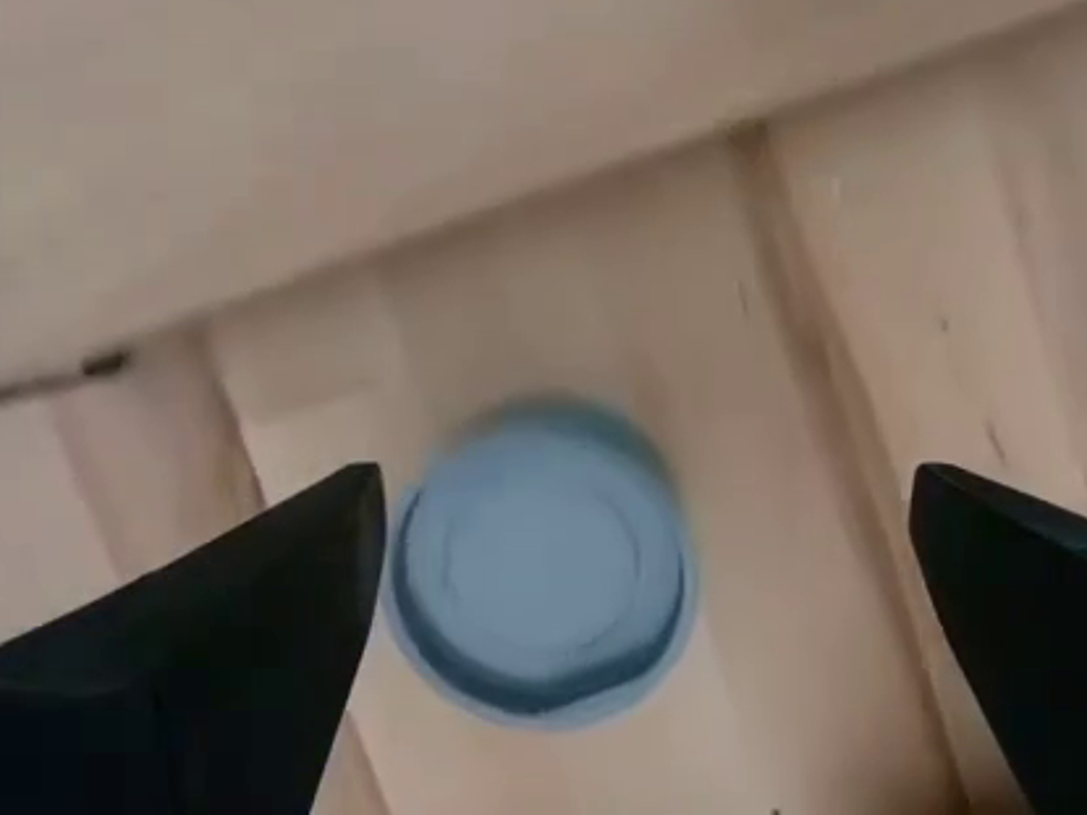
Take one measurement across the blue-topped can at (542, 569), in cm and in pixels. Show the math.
Real size ≈ 6.9 cm
Opposite edges: (542, 399), (542, 721)
Size in the image = 721 - 399 = 322 px
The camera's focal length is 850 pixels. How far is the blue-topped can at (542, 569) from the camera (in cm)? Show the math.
Distance = focal length × real size / size in the image = 850 × 6.9 / 322 = 18.2 cm
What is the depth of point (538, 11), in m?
0.145
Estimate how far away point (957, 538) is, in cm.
9.6
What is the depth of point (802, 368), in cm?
19.2
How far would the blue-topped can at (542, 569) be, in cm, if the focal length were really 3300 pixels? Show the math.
Distance = focal length × real size / size in the image = 3300 × 6.9 / 322 = 70.7 cm
